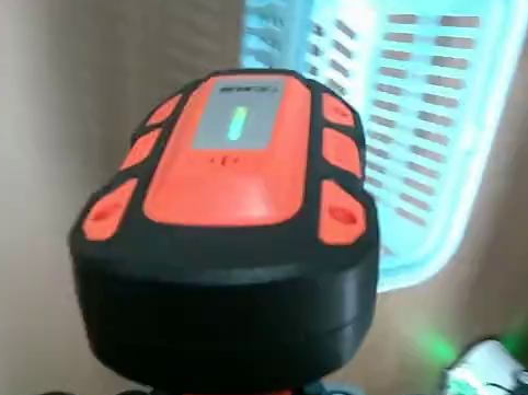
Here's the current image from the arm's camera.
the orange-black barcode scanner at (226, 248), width Best guess: 2 in.
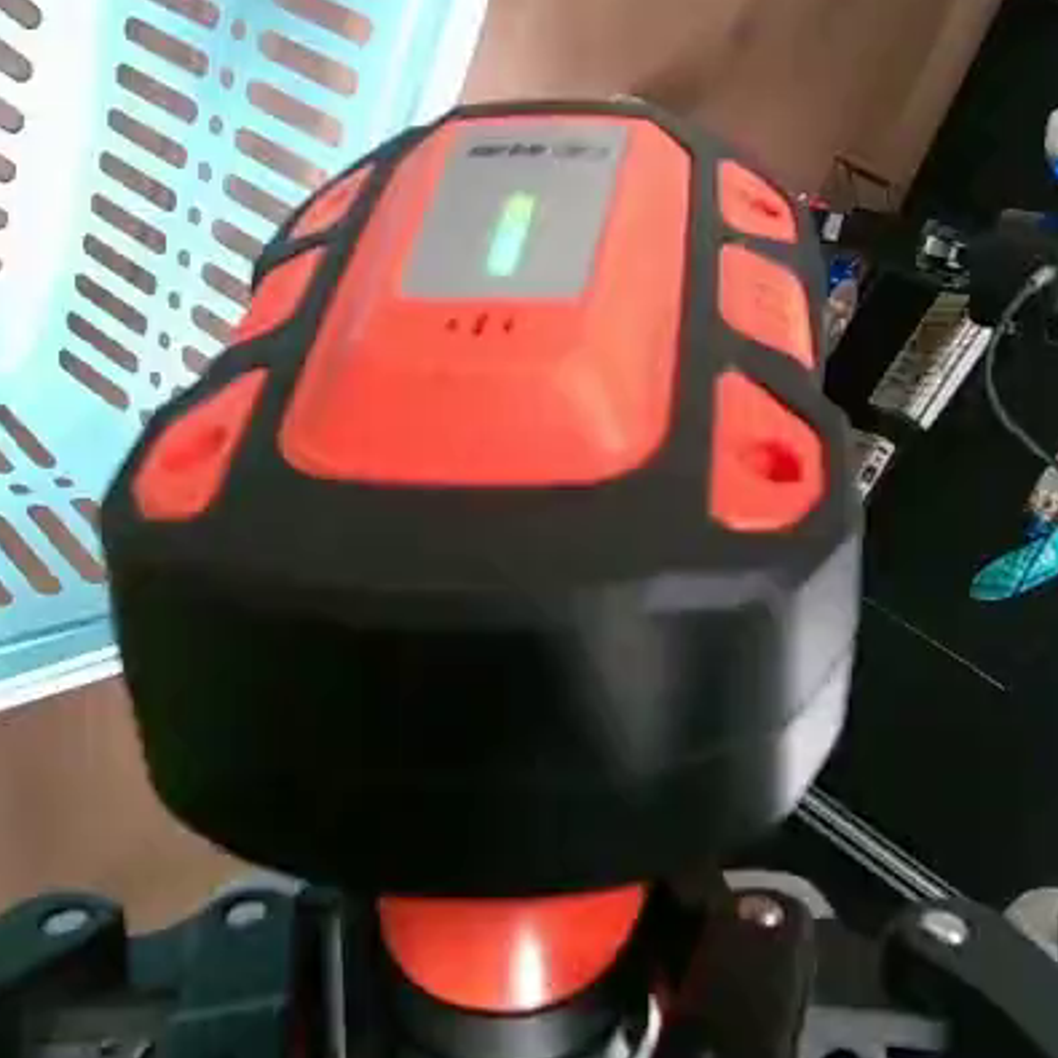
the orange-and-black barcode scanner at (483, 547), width Best guess: 2 in.
